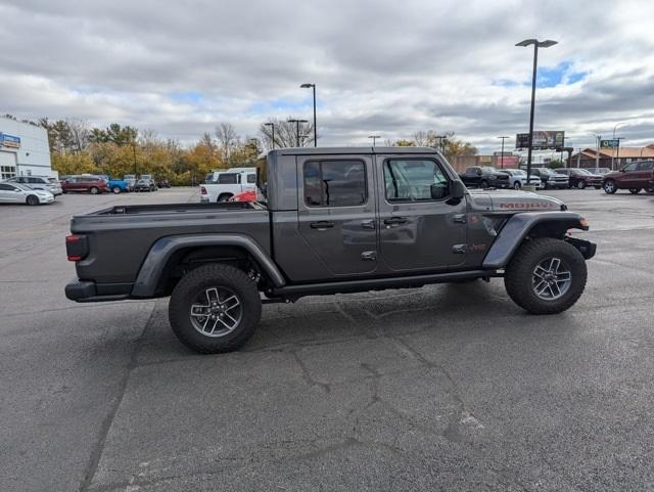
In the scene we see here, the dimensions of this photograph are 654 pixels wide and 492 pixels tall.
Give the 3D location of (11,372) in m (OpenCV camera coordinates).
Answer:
(-2.76, 1.11, 4.06)

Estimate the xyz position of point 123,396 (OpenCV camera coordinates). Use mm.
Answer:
(-1585, 1168, 3600)

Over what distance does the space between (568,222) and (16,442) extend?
552cm

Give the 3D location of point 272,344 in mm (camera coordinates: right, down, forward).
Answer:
(-550, 986, 4652)

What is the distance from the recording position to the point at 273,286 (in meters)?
4.58

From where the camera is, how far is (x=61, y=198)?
3453cm

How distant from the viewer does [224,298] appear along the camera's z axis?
14.6 feet

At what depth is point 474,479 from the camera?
2562 mm

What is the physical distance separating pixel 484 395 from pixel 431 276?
5.49ft

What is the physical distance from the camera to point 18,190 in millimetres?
27375

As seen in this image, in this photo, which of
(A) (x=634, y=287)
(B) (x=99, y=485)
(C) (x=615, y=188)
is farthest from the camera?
(C) (x=615, y=188)

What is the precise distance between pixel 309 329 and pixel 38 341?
284 centimetres

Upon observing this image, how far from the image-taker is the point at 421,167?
4957 mm

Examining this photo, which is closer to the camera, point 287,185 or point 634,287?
point 287,185

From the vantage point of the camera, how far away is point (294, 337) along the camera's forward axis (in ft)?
15.9

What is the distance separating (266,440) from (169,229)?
213 centimetres

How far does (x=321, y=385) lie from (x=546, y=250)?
3064 millimetres

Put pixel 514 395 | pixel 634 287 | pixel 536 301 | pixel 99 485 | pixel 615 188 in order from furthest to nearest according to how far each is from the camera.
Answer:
1. pixel 615 188
2. pixel 634 287
3. pixel 536 301
4. pixel 514 395
5. pixel 99 485

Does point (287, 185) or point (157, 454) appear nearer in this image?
point (157, 454)

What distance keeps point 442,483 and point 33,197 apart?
31.2 m

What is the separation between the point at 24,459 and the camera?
2797mm

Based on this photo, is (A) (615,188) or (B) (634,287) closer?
(B) (634,287)

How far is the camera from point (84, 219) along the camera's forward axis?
13.4 feet
